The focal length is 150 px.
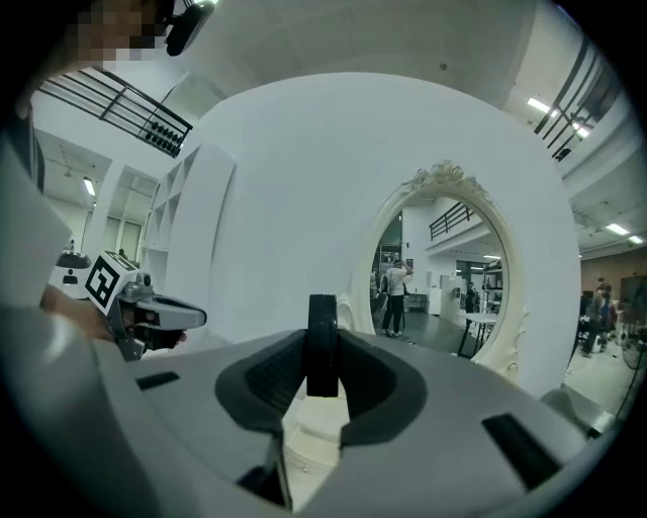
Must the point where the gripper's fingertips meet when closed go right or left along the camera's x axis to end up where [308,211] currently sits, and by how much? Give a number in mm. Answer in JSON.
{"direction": "left", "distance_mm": 49}

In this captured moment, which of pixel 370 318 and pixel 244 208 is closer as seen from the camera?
pixel 370 318

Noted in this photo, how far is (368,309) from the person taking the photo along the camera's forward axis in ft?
1.273

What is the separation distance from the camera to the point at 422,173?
1.235ft

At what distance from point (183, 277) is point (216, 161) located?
692 mm

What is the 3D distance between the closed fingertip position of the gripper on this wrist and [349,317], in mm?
331

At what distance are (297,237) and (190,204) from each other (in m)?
0.621

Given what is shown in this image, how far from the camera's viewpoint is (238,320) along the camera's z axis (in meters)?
0.640

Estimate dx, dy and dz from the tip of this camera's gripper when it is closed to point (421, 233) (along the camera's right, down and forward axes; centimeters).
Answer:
(32.1, -12.8, 33.0)

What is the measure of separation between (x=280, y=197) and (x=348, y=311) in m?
0.551

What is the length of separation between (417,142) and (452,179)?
271 millimetres

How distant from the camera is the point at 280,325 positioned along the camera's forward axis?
0.561 m

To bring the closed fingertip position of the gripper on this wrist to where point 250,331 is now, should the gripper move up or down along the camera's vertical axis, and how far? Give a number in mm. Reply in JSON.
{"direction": "down", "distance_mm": 284}

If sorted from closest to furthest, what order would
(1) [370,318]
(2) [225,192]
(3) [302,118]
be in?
(1) [370,318] < (3) [302,118] < (2) [225,192]

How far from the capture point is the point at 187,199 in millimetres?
601

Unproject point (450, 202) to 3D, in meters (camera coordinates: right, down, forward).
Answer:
(0.426, -0.180, 0.407)

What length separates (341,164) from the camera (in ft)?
1.881

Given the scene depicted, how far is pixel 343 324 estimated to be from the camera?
40.6cm

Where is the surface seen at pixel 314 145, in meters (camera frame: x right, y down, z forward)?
(-0.039, -0.535, 0.637)

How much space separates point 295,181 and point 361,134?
37.1 centimetres

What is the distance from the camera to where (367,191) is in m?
0.521

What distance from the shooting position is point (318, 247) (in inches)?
21.82

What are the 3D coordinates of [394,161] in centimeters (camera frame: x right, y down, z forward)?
(27.7, -36.8, 50.1)

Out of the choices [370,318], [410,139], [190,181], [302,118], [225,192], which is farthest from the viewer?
[225,192]

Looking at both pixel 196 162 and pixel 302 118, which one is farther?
pixel 302 118

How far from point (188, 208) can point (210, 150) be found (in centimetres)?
38.2
